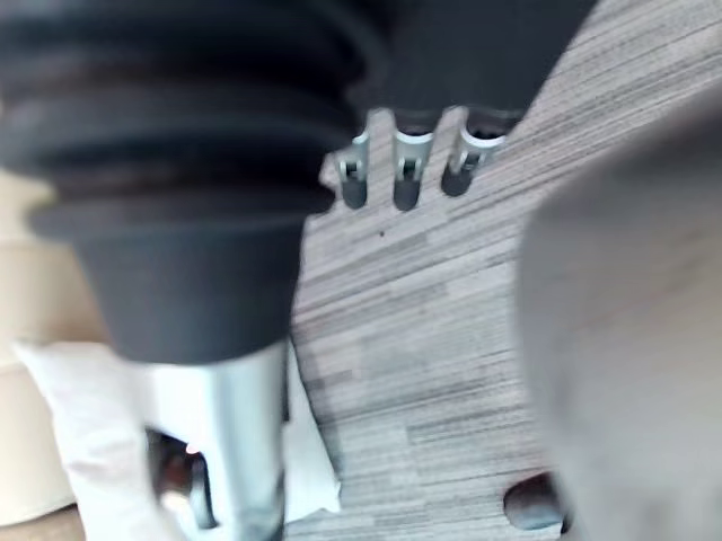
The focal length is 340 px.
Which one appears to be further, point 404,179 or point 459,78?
point 404,179

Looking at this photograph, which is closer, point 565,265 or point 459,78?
point 459,78

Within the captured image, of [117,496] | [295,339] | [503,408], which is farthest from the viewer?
[295,339]

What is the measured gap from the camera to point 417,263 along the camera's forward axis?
0.615 m

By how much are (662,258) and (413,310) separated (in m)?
0.507

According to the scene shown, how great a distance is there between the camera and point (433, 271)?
1.972 ft

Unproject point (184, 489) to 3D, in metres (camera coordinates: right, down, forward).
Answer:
(-0.071, 0.088, 0.145)

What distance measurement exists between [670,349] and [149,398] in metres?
0.163

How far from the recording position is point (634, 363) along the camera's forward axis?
10.8 centimetres

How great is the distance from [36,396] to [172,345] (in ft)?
2.029

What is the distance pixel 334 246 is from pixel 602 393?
0.602 meters

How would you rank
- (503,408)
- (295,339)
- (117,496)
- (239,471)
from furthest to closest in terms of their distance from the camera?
(295,339) > (503,408) > (117,496) > (239,471)

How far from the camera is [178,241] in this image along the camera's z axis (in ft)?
0.221

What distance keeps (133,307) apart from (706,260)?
15.9 cm

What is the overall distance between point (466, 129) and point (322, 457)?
681 millimetres

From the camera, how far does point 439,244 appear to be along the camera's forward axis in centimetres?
60.2

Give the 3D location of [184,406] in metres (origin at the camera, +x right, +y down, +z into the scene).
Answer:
(-0.051, 0.038, 0.104)

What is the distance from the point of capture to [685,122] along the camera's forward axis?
0.420 feet

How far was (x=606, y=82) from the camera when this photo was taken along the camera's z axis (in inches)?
20.68

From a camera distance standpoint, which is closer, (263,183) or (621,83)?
(263,183)

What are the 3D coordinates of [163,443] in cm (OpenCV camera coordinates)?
(-8.3, 7.0, 14.9)

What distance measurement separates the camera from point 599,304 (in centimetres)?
11.7

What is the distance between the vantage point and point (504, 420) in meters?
0.535
